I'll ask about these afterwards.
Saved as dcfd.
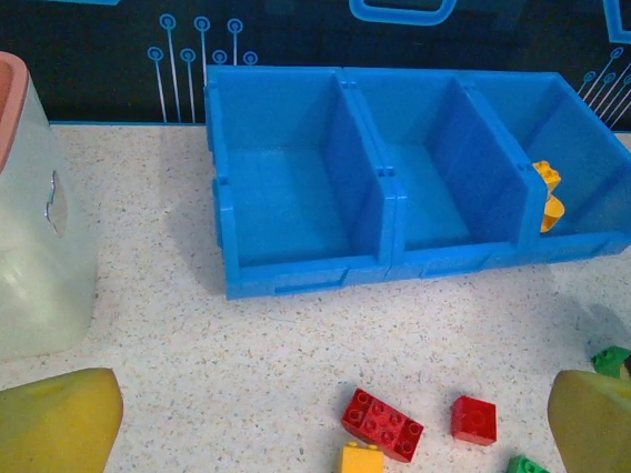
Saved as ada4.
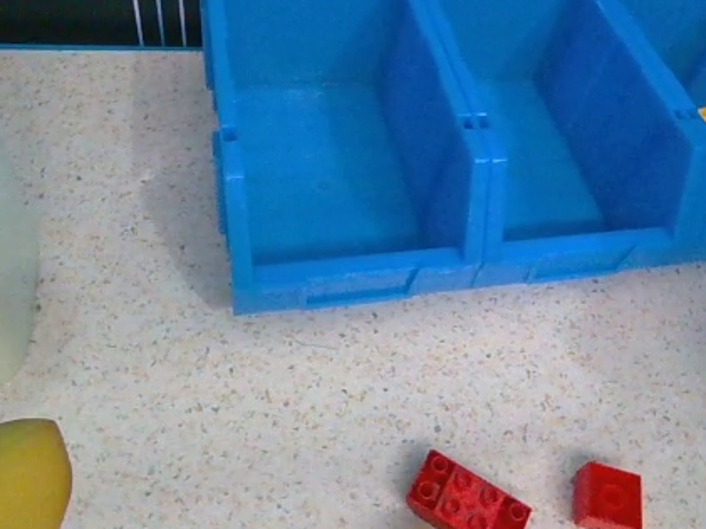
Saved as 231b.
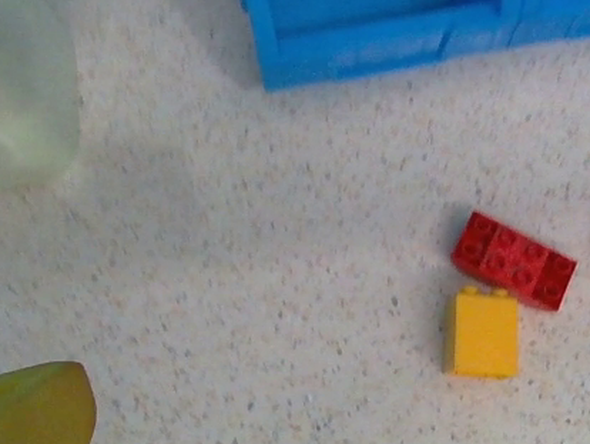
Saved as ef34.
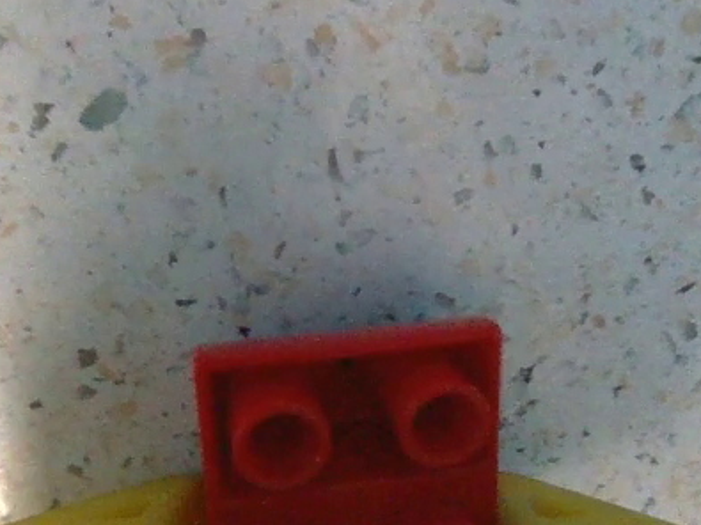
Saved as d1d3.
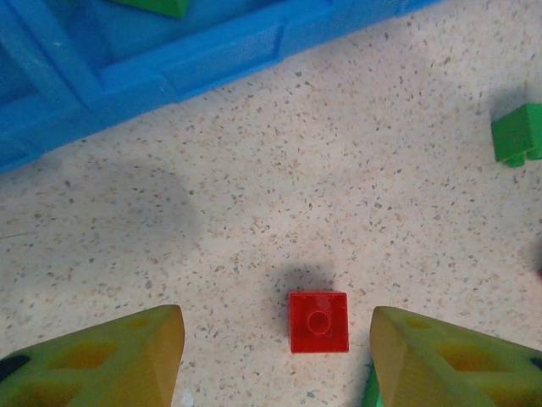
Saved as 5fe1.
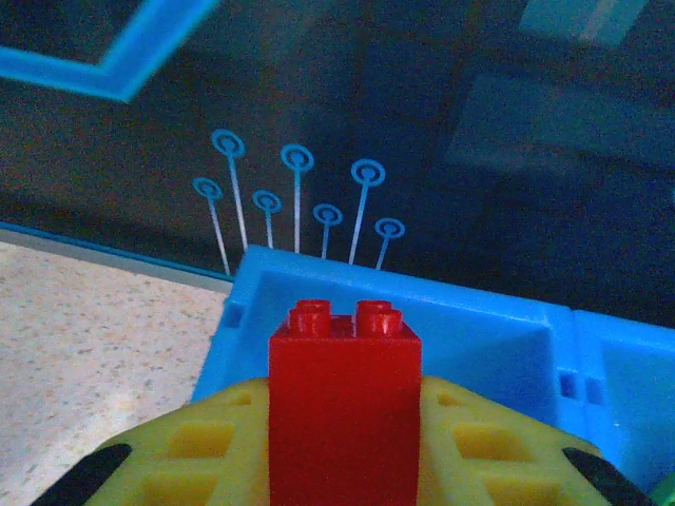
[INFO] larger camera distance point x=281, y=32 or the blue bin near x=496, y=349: the blue bin near x=496, y=349
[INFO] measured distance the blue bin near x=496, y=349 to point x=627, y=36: 14.0 centimeters
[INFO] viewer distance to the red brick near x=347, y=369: 8.0 centimeters
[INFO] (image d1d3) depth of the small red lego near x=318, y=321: 18.1 centimeters
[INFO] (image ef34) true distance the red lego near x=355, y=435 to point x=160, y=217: 3.4 centimeters
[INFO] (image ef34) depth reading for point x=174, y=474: 8.8 centimeters
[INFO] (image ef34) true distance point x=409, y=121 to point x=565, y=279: 3.1 centimeters
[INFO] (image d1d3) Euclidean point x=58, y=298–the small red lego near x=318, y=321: 15.7 centimeters
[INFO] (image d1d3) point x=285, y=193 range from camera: 21.5 centimeters
